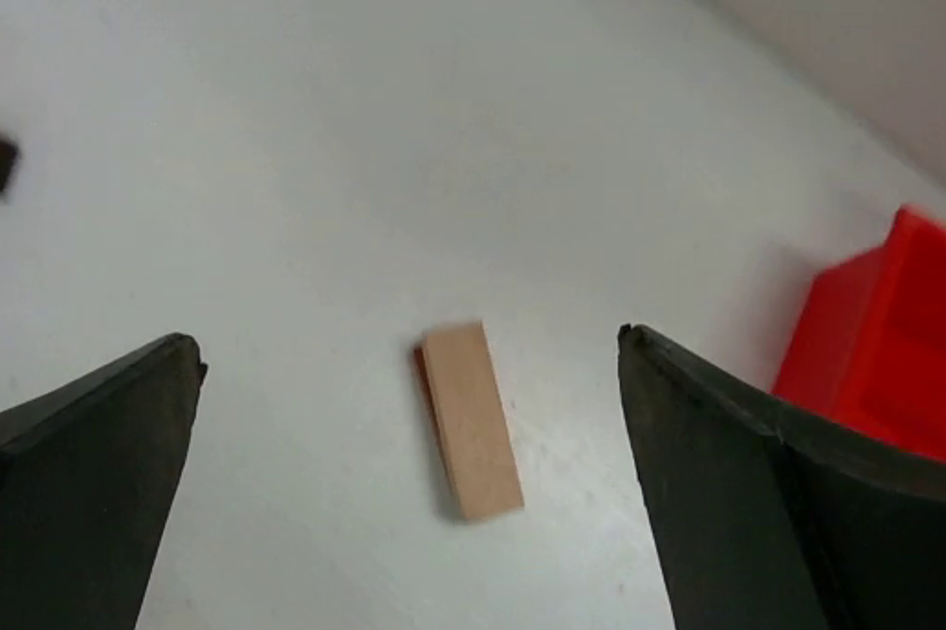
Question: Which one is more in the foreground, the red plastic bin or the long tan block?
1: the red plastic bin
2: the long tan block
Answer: 2

